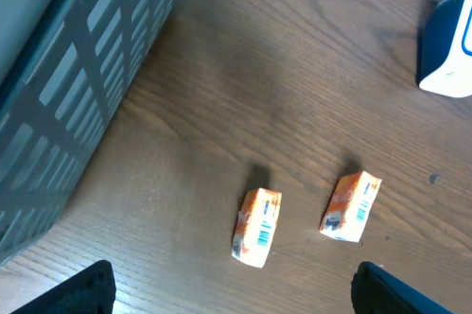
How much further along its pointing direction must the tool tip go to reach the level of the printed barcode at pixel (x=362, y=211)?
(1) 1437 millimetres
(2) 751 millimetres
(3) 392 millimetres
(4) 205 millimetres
4
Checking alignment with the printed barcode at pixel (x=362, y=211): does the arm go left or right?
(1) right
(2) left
1
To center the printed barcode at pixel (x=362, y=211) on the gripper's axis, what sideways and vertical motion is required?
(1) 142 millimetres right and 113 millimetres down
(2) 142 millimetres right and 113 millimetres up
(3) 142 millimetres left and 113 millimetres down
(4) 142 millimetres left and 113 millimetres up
1
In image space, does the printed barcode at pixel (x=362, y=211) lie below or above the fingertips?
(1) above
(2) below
1
